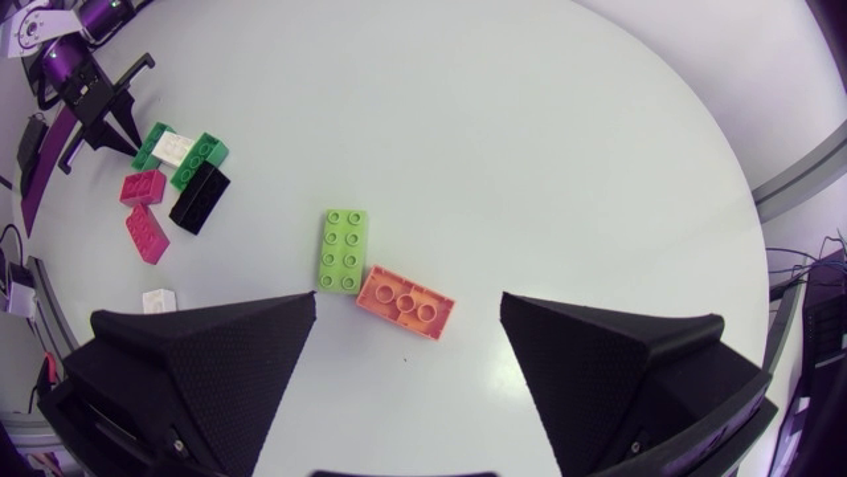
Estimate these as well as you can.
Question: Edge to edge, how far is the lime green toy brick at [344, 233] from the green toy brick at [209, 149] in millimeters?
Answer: 134

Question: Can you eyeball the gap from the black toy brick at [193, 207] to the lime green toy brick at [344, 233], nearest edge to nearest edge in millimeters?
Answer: 112

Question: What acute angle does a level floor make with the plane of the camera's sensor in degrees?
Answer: 16

